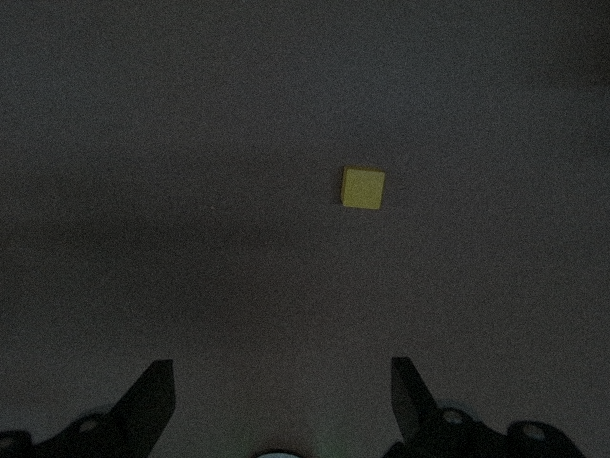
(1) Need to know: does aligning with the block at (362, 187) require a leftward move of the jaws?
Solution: no
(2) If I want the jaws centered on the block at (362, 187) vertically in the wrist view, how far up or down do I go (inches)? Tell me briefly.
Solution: Nudge it 3 inches up.
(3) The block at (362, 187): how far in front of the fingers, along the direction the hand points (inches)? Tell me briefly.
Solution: About 13 inches.
